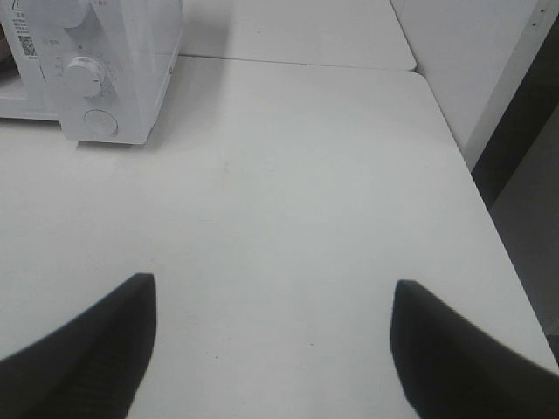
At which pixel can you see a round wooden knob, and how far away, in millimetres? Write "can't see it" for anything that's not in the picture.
can't see it

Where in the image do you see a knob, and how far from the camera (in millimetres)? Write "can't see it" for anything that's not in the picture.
(84, 76), 437 millimeters

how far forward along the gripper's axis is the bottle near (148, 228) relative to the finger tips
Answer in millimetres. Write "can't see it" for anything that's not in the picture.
can't see it

